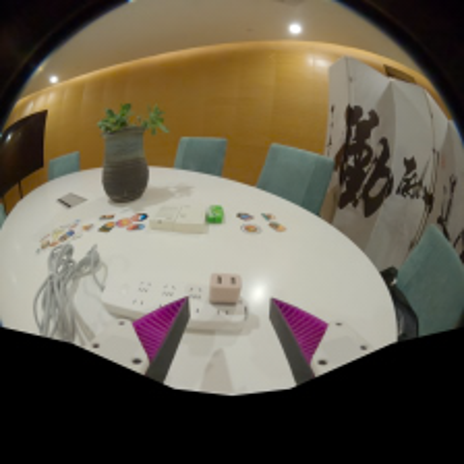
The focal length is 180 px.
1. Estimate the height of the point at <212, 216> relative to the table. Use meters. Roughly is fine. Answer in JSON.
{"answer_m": 0.02}
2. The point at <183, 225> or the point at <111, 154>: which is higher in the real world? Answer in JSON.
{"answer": "point at <111, 154>"}
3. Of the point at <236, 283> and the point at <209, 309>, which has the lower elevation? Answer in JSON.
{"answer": "point at <209, 309>"}
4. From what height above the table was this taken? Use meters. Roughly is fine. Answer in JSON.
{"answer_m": 0.24}
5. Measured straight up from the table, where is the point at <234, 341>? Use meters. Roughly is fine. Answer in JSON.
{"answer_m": 0.00}
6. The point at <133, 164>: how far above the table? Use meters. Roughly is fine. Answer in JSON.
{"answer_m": 0.15}
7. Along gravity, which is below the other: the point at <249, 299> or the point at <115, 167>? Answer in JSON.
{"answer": "point at <249, 299>"}
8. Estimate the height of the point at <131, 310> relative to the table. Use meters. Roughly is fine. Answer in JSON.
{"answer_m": 0.03}
